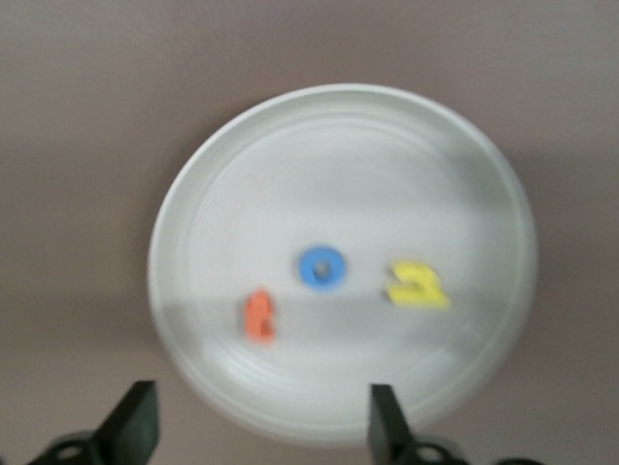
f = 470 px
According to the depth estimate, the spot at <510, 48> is 23.8 cm from the camera.
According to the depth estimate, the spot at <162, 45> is 22.5 cm from the camera.
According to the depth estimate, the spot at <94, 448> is 11.3 cm from the camera.
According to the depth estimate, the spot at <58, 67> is 22.4 cm from the camera.
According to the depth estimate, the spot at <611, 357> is 30.1 cm from the camera.
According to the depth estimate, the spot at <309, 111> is 22.7 cm from the camera.
